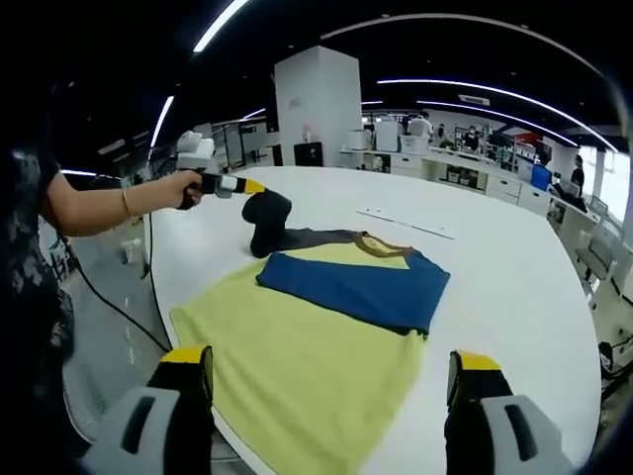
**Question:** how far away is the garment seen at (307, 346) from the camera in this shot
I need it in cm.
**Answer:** ~25.0 centimeters

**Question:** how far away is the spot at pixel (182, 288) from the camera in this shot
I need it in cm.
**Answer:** ~35.7 centimeters

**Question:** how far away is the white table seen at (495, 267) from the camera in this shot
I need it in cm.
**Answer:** ~34.7 centimeters

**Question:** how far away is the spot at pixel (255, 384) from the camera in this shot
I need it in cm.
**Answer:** ~20.2 centimeters

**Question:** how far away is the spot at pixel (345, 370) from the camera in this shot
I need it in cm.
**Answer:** ~21.8 centimeters

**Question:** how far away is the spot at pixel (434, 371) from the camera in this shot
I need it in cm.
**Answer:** ~19.9 centimeters

